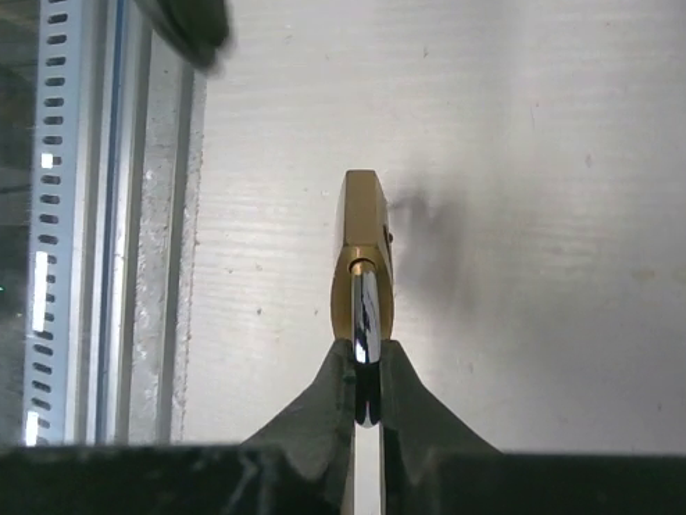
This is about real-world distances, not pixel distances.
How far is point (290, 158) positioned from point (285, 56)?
0.043m

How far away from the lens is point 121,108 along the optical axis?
0.938 ft

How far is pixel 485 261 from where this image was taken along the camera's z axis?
0.191 m

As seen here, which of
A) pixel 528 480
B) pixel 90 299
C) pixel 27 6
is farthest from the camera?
pixel 27 6

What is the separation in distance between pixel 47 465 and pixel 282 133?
210 mm

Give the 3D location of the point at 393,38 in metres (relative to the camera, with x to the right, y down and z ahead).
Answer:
(0.020, -0.083, 0.209)

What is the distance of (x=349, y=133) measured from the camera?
0.219 m

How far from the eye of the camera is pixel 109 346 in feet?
0.959

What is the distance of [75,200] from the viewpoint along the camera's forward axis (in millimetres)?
302

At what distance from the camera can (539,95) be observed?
183 millimetres

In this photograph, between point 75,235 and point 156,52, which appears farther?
point 75,235

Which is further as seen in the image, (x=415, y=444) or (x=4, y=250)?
(x=4, y=250)

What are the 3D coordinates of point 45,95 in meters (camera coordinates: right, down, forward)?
(-0.165, -0.090, 0.315)

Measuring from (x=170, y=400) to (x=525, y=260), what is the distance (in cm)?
18.7

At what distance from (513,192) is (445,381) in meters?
0.073

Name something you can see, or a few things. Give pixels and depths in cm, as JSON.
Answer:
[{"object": "metal rail", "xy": [110, 229], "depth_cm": 29.1}]

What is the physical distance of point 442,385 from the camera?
19.9cm

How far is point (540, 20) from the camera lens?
183 millimetres
